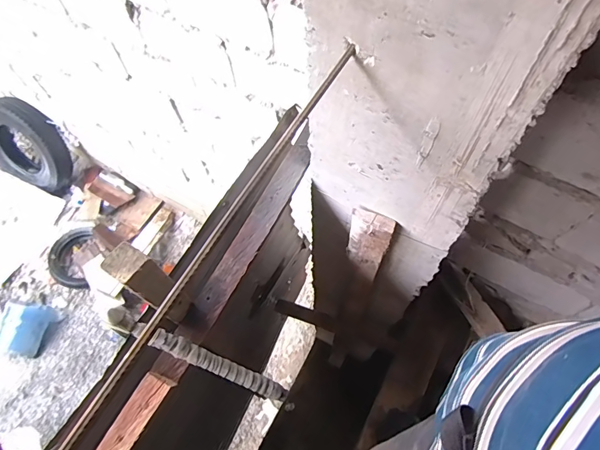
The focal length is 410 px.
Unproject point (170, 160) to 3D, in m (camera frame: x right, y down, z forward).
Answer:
(-0.784, -0.391, 2.522)

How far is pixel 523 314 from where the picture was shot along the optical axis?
4.307 ft

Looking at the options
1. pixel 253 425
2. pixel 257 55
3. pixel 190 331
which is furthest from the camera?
pixel 253 425

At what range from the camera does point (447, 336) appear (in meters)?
1.32

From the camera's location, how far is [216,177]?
7.654 feet

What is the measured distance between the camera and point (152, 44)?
5.149ft

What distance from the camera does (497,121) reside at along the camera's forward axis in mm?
486

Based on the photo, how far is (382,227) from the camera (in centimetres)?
76.9

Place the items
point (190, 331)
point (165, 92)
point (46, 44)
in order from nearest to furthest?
point (190, 331) → point (165, 92) → point (46, 44)

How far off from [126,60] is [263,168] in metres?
1.64

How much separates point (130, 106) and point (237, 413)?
1.66 m

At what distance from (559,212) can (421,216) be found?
39.1 cm

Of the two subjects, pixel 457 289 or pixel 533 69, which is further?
pixel 457 289

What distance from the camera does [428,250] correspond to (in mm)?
818

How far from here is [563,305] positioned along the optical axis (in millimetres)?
1221

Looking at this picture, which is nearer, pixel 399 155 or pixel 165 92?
pixel 399 155

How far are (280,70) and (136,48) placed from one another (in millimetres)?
707

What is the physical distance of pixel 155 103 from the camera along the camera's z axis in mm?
1948

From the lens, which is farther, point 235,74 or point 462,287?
point 235,74

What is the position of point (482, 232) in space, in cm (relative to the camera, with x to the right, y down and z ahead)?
(49.6, 2.0, 110.4)

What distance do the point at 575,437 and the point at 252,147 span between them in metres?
1.65

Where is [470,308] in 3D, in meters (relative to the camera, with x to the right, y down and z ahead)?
(0.549, 0.269, 1.306)

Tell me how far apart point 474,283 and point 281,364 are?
60.59 inches
